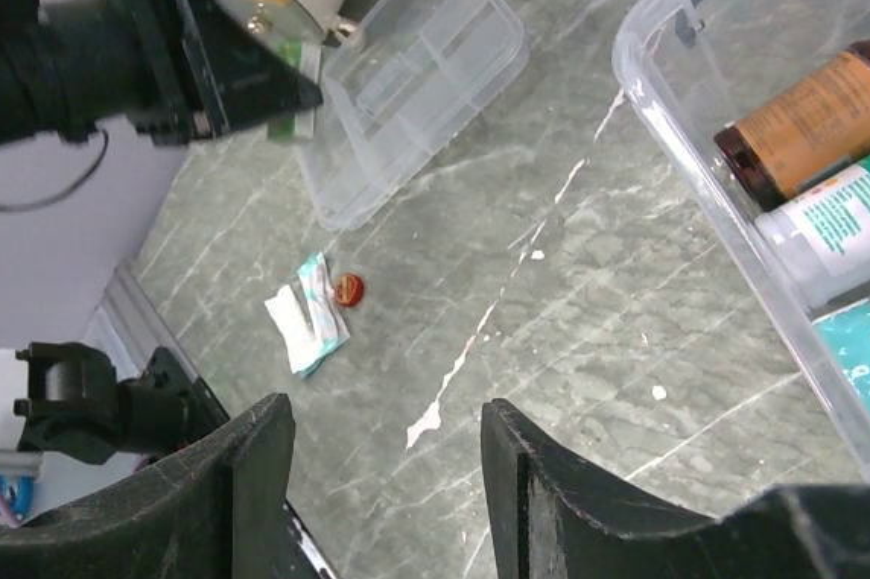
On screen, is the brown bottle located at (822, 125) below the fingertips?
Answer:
no
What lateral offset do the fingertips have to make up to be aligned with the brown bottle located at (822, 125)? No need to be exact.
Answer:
17 centimeters to the right
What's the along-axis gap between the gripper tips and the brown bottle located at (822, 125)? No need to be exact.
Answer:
approx. 14 centimeters
